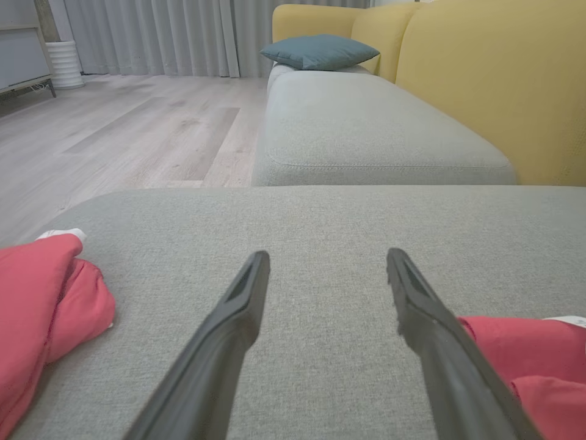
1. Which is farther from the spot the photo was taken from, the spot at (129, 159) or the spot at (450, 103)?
The spot at (129, 159)
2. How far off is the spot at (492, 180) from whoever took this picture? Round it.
About 58 cm
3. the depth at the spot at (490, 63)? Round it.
About 74 cm
